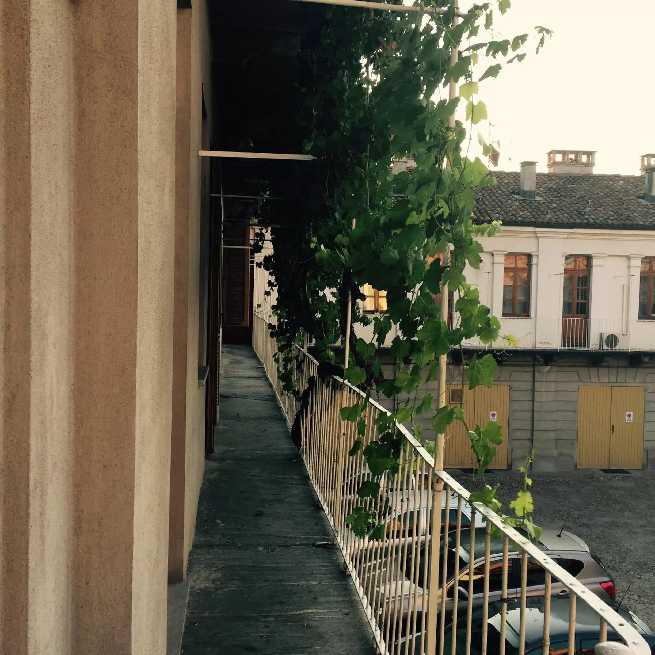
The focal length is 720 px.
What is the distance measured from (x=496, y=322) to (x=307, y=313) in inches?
159

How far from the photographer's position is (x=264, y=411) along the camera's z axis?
912 centimetres

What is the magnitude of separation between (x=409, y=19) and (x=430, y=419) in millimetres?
1638

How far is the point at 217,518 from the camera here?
4812 millimetres

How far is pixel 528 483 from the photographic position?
2146 mm

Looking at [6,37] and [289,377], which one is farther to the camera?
[289,377]

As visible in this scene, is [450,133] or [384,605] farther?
[384,605]

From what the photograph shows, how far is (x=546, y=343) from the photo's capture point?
2409cm

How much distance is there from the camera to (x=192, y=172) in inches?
145

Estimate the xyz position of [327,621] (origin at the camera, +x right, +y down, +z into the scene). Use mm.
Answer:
(2, 1390, 3400)

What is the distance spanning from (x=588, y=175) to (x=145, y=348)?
27.8 metres

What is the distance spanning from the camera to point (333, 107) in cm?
486

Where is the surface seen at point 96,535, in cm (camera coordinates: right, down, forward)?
(-55, 49, 171)

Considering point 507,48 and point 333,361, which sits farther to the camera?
point 333,361

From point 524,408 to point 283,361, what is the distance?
57.6ft

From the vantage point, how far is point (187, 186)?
11.5 ft

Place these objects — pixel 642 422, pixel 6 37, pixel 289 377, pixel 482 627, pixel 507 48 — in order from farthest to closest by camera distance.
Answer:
pixel 642 422 → pixel 289 377 → pixel 507 48 → pixel 482 627 → pixel 6 37

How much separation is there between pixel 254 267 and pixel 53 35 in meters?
18.6

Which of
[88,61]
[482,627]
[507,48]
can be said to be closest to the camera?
[88,61]

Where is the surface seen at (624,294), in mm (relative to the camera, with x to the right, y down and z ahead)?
(10229, -1146, 24750)

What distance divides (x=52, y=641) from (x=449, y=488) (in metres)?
1.46

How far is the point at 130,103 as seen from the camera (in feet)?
5.59

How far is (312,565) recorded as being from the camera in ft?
13.4
